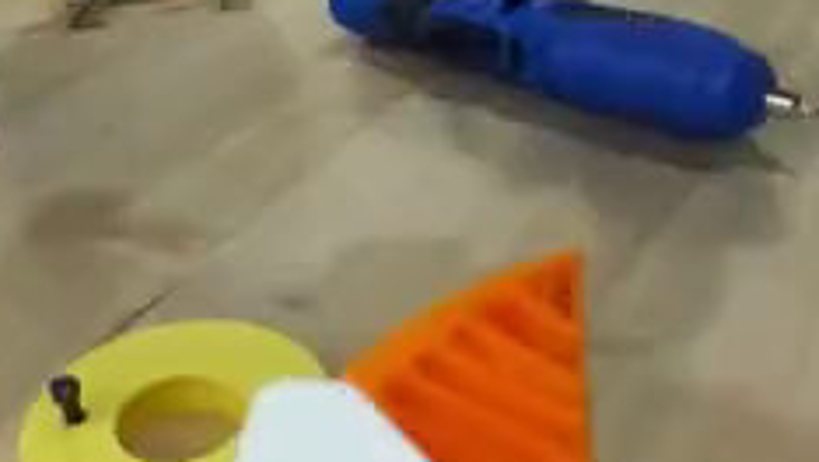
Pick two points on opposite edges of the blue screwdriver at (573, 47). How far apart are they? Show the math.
Actual size: about 4.3 cm
Edges: (559, 99), (587, 1)
Apparent size = sqrt((587 - 559)^2 + (99 - 1)^2) = 102 px
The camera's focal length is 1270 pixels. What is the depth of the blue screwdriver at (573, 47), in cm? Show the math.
Distance = focal length * actual size / apparent size = 1270 * 4.3 / 102 = 53.5 cm
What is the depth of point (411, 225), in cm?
47.9
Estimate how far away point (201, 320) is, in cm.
43.3
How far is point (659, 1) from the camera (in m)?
0.641
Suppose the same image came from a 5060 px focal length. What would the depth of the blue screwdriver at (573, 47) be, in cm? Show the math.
Distance = focal length * actual size / apparent size = 5060 * 4.3 / 102 = 213.3 cm
